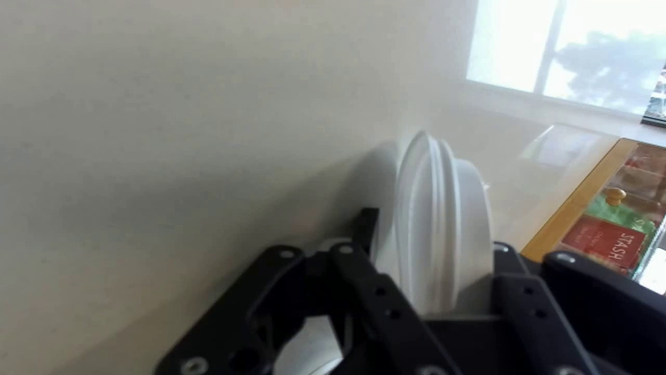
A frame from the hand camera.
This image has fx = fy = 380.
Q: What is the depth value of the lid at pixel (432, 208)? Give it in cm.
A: 13.1 cm.
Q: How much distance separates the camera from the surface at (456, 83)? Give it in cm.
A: 17.4 cm.
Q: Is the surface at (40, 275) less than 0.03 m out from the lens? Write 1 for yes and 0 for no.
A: 0
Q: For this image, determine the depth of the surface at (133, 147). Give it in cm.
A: 8.6 cm.
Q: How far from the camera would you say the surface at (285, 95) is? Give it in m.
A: 0.110 m.
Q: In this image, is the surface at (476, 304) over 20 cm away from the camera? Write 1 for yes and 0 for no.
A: 0
